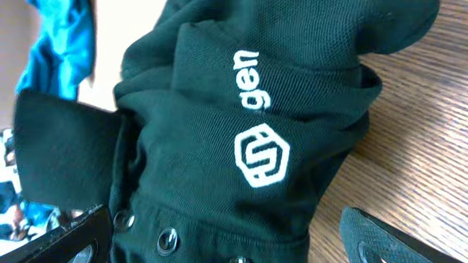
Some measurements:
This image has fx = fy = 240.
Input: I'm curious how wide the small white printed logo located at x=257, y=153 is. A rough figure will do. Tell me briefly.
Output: Just about 2 cm.
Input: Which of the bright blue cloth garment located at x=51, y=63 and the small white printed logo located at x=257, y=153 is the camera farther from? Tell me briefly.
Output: The more distant is the bright blue cloth garment.
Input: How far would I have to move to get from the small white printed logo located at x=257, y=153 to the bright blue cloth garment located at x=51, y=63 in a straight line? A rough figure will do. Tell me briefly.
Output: 48 cm or so.
